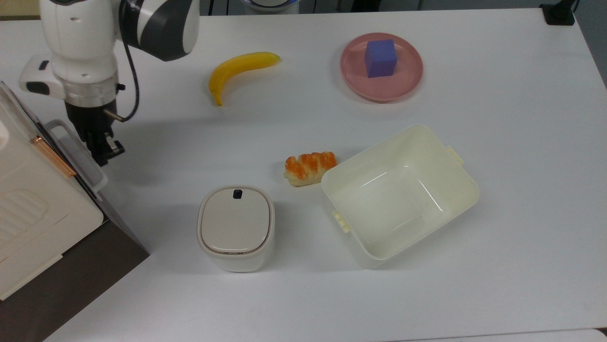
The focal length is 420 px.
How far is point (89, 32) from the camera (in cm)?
52.9
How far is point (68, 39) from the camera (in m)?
0.527
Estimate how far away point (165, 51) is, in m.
0.607
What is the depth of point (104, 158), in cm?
72.6
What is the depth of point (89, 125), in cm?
65.6
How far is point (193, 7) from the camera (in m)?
0.609
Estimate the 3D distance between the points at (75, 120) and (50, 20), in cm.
18.0
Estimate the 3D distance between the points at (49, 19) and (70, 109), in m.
0.161
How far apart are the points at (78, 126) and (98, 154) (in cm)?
9.1
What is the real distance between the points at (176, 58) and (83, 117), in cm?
16.9
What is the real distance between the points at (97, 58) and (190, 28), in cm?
13.3
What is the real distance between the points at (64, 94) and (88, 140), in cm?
14.1
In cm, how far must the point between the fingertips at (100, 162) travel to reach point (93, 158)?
1.8
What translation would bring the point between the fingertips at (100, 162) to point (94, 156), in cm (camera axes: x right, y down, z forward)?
-0.1, -1.0, -2.2
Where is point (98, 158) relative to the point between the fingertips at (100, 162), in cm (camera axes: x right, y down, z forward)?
0.7, -0.6, -2.5
